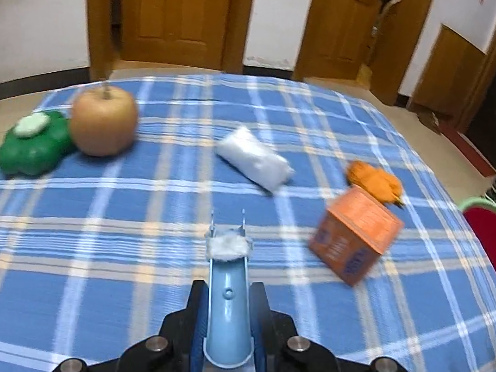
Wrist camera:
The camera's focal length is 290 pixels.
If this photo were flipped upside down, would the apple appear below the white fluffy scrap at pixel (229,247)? Yes
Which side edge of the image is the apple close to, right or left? Left
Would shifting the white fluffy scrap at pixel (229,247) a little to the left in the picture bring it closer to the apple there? Yes
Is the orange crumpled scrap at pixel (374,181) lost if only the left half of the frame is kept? Yes
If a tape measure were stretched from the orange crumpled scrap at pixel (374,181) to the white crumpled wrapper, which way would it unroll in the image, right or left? Left
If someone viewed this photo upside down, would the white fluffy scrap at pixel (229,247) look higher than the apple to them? Yes
